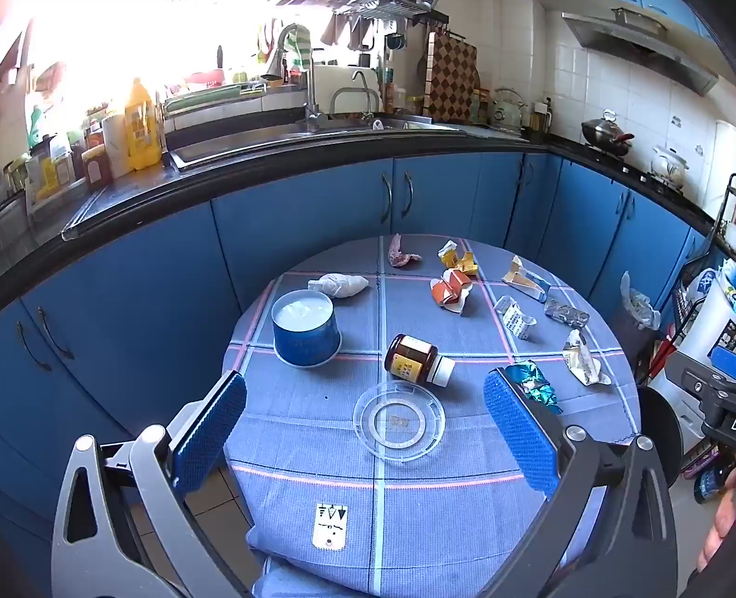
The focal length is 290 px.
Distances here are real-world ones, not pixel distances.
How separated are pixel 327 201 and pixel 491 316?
34.4 cm

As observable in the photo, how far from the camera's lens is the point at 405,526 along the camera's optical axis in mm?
187

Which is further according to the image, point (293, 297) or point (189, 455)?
point (293, 297)

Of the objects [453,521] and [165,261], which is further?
[165,261]

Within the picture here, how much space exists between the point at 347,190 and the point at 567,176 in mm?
1225

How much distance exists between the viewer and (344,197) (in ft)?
1.719

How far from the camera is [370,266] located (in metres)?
0.477

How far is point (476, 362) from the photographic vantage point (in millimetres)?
329

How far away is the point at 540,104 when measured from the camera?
119.6cm

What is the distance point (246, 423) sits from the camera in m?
0.257

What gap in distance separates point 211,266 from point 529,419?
1.538ft

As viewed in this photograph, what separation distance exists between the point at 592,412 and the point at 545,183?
4.395 feet

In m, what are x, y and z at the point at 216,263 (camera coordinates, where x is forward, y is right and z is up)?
(0.424, -0.247, 0.057)

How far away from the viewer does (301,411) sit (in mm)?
274

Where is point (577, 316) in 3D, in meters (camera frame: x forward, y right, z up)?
(0.355, 0.319, -0.028)

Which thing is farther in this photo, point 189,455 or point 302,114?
point 302,114

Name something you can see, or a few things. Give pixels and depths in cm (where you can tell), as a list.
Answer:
- blue checked cloth (412, 498): 20.7 cm
- clear plastic lid (398, 423)
- blue paper cup (305, 334): 29.5 cm

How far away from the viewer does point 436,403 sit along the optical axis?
28.6 centimetres
